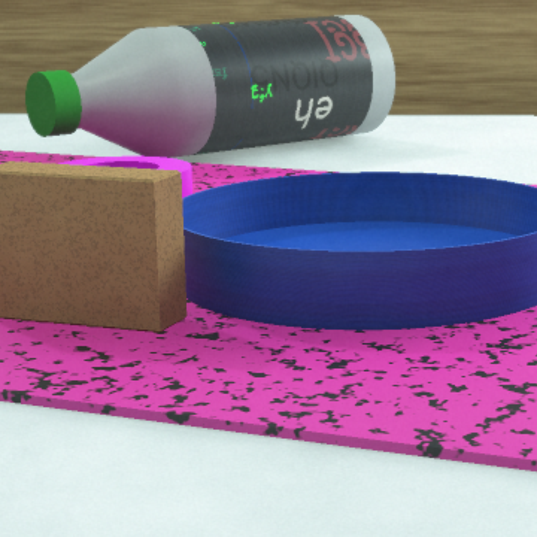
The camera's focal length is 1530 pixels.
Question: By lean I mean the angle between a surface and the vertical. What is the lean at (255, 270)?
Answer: 5 deg

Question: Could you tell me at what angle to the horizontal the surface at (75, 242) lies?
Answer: 90 deg

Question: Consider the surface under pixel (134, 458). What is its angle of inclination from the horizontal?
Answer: 0 deg

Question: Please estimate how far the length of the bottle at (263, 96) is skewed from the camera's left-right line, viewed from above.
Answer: 35 deg

